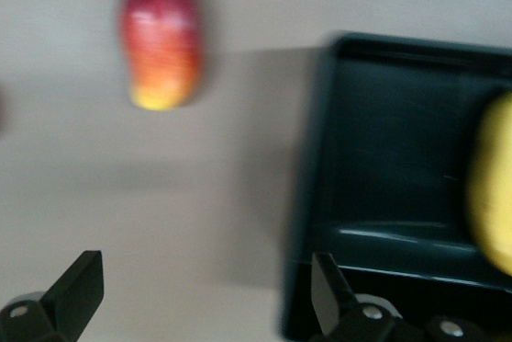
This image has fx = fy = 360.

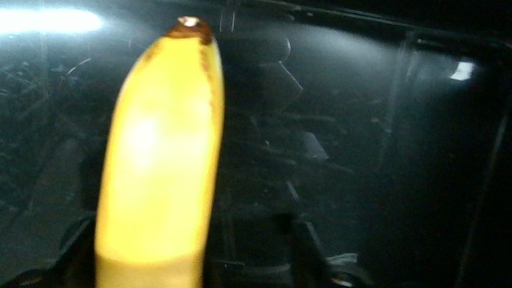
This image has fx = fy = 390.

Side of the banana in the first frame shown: right.
